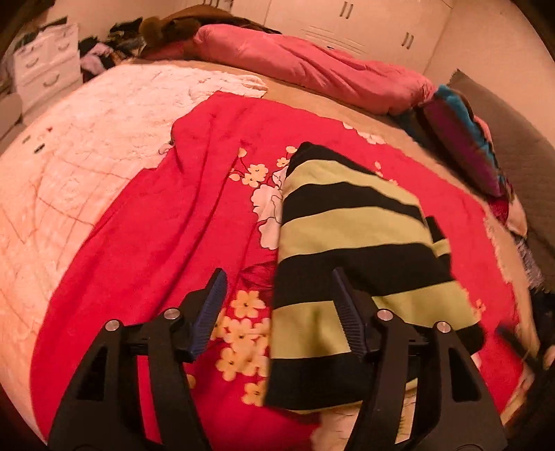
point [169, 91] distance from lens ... 39.1 centimeters
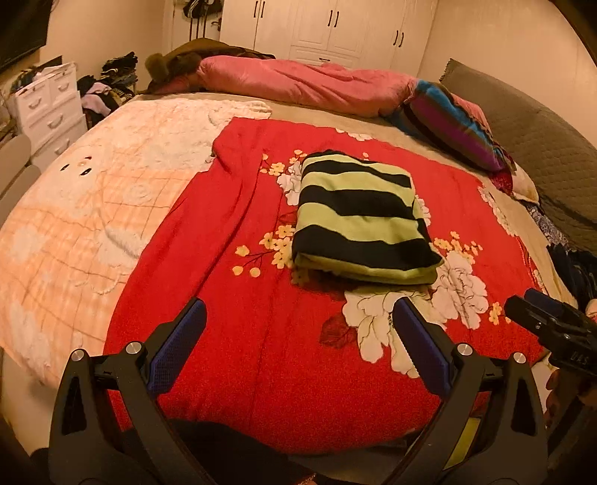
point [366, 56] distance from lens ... 191.4 centimeters
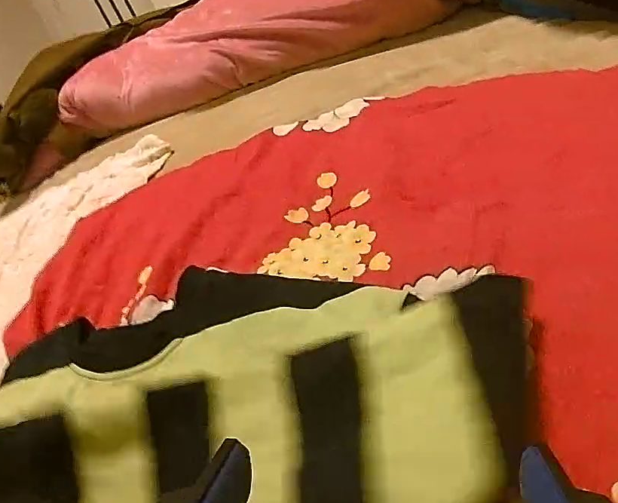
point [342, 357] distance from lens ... 21.8 centimeters
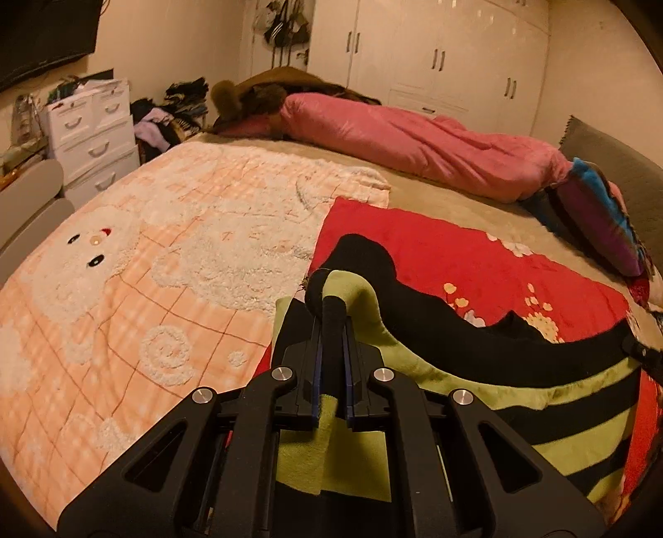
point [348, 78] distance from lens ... 188.3 centimeters
